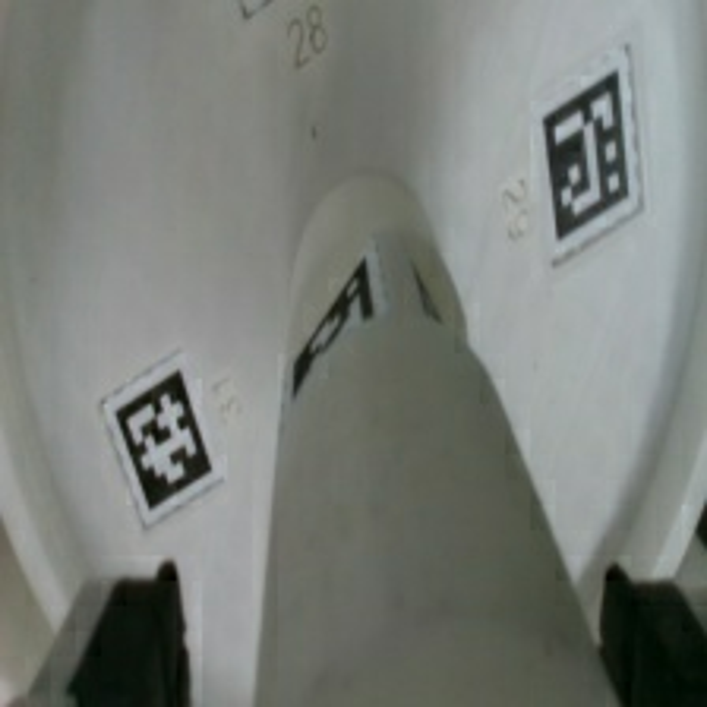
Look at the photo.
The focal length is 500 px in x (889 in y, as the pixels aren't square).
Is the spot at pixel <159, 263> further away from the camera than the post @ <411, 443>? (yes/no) yes
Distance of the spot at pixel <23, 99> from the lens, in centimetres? 11.8 centimetres, roughly.
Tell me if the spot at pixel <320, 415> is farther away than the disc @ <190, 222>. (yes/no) no
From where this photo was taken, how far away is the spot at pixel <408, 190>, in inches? The depth is 5.1 inches.
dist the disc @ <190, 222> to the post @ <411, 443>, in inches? Best guess: 3.5 inches.
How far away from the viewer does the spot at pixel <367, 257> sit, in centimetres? Estimated at 10.1 centimetres.
